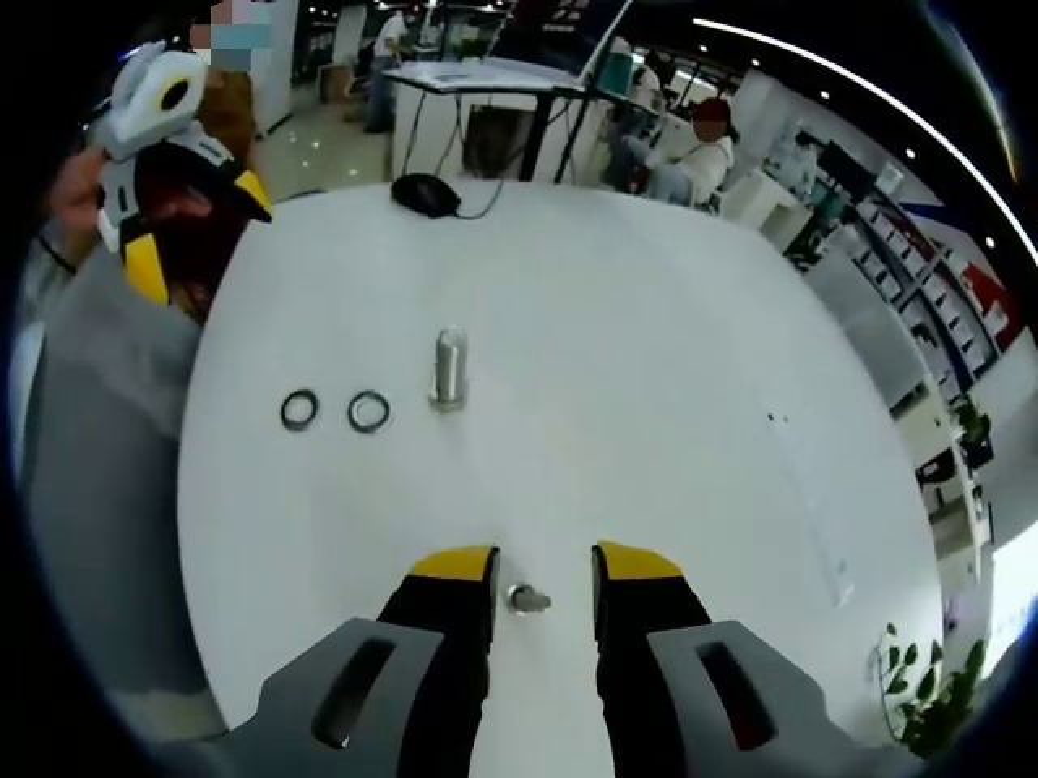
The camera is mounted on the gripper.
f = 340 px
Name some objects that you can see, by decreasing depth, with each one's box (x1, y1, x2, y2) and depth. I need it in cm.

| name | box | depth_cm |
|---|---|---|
| white desk | [720, 167, 811, 251] | 223.8 |
| black computer mouse | [391, 173, 461, 219] | 37.5 |
| white desk | [178, 183, 941, 778] | 24.7 |
| silver metal cylinder | [431, 327, 469, 410] | 21.9 |
| silver metal cylinder | [506, 584, 551, 614] | 18.0 |

